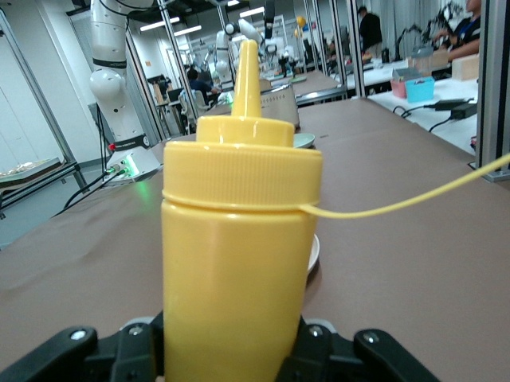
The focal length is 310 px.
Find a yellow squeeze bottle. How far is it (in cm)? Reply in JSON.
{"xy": [237, 235], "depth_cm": 7.9}
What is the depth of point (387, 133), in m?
0.95
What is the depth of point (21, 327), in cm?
48.0
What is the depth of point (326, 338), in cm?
11.2
